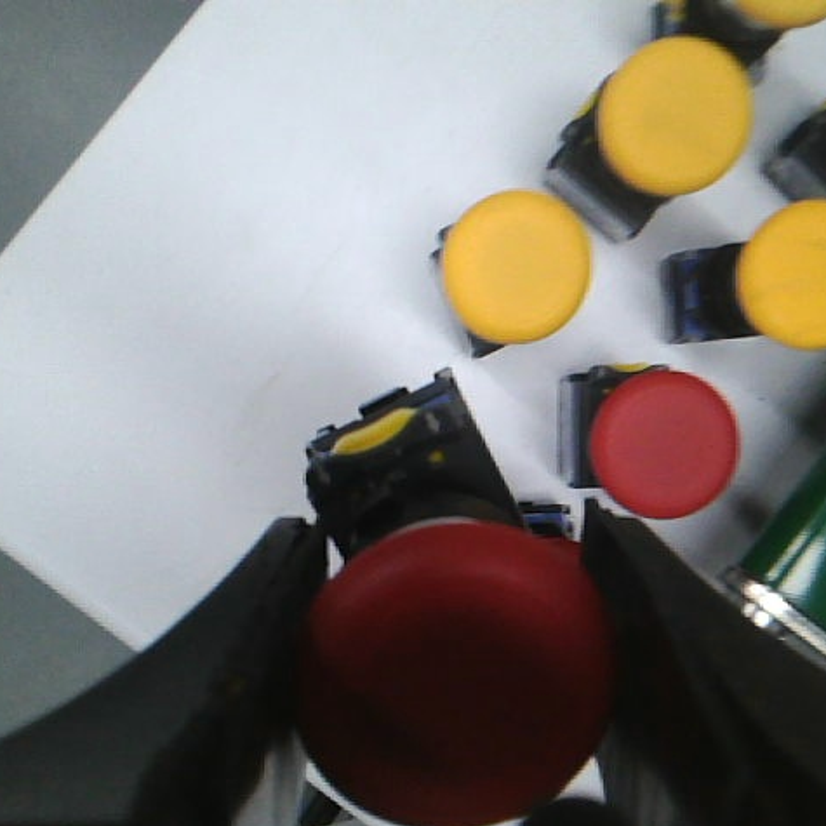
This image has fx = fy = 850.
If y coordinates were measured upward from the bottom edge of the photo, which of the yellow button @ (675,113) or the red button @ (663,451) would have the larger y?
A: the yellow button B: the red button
A
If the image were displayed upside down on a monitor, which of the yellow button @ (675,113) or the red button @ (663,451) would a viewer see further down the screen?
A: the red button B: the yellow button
B
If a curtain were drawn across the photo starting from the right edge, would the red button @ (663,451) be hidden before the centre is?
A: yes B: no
A
